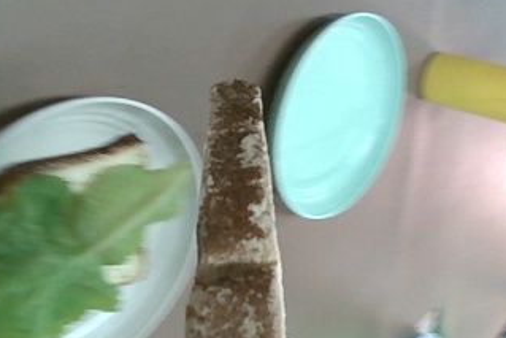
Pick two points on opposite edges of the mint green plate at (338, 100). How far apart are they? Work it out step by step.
Physical size ~ 19.7 cm
Edges: (305, 217), (364, 12)
Size in pixels = sqrt((364 - 305)**2 + (217 - 12)**2) = 213 px
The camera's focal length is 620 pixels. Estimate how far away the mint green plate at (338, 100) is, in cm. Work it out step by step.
Distance from the camera = focal length * physical size / size in pixels = 620 * 19.7 / 213 = 57.3 cm
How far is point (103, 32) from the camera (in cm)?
38.3
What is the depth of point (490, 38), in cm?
87.3
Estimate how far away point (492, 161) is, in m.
1.031
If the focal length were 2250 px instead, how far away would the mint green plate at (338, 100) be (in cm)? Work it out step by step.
Distance from the camera = focal length * physical size / size in pixels = 2250 * 19.7 / 213 = 208.1 cm
